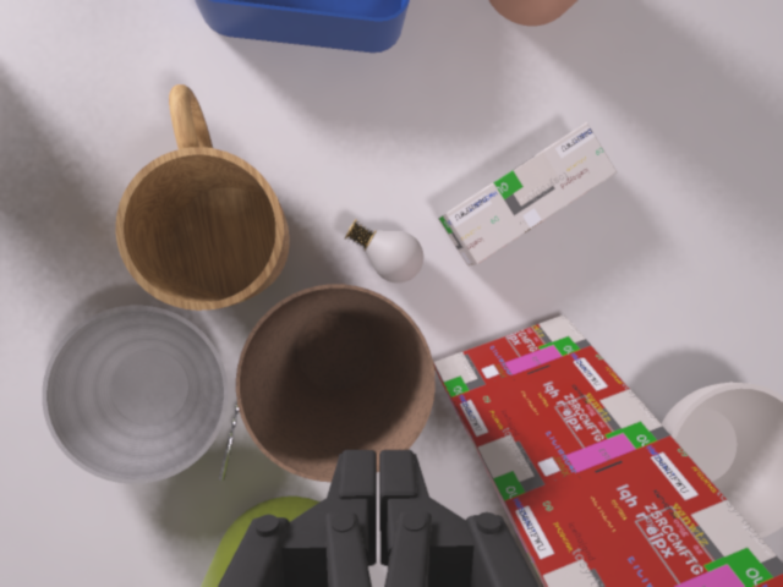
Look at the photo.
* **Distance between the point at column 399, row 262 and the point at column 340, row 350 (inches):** 2.6 in
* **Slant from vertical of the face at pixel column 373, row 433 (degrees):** 7 degrees
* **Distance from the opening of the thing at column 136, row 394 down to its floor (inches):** 0.9 in
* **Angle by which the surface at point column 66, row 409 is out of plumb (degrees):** 44 degrees
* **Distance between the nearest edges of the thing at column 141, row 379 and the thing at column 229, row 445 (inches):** 0.6 in
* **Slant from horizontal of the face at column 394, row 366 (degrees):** 82 degrees
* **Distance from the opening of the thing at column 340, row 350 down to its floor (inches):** 4.4 in
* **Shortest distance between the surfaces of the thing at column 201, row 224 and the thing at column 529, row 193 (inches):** 3.4 in
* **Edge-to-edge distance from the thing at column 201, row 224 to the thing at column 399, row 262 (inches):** 1.2 in
